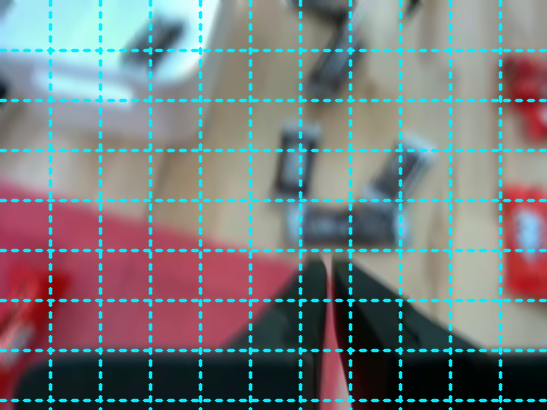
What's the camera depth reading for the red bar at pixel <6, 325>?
about 20.6 cm
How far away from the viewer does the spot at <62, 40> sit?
about 29.9 cm
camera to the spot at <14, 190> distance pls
about 19.4 cm
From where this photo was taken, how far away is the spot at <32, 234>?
about 24.8 cm
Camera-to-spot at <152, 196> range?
about 27.0 cm
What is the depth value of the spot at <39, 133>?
about 28.3 cm
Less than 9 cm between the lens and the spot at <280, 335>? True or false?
true
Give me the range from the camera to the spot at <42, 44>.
about 27.9 cm
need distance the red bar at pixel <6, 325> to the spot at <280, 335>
about 20.9 cm
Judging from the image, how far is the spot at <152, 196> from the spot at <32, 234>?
about 7.7 cm
